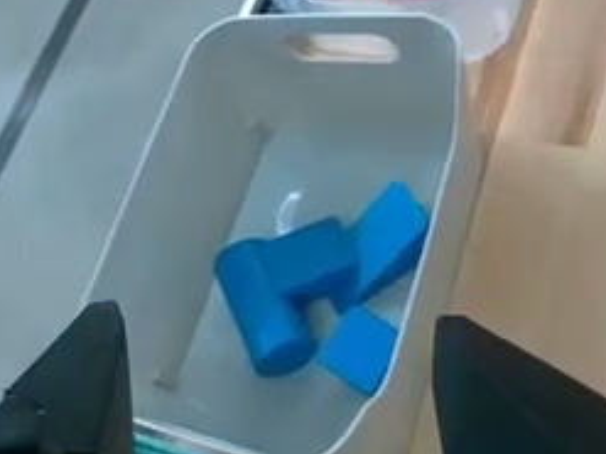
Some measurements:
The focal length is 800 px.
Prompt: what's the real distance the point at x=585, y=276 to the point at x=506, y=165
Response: approximately 2.7 inches

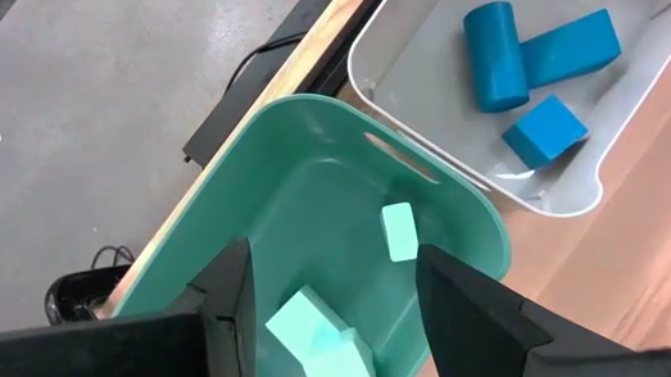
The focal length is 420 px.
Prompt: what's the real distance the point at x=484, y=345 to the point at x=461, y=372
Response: approximately 0.5 inches

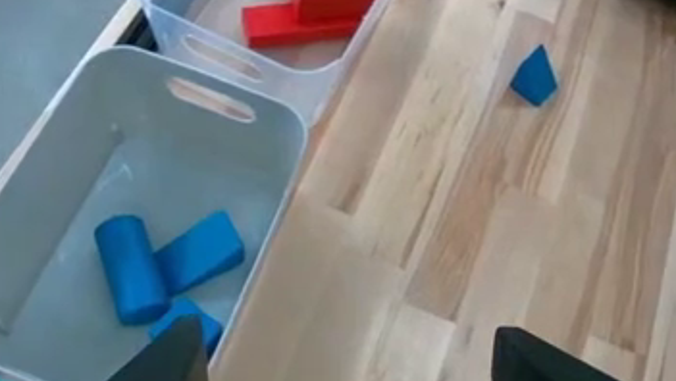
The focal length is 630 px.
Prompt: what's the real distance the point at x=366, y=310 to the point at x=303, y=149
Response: approximately 4.6 inches

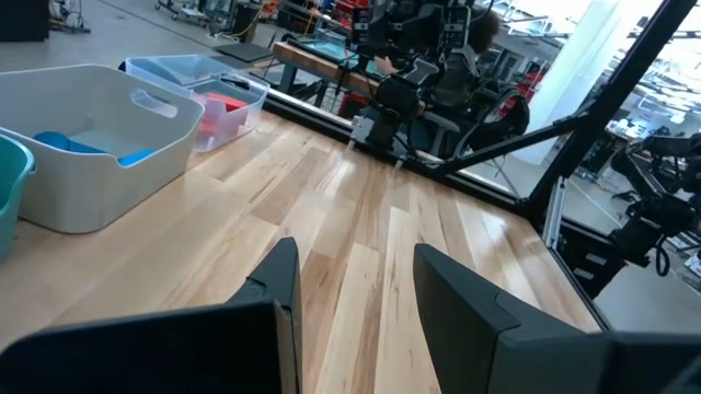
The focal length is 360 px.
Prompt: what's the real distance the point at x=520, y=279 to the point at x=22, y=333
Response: approximately 21.5 inches

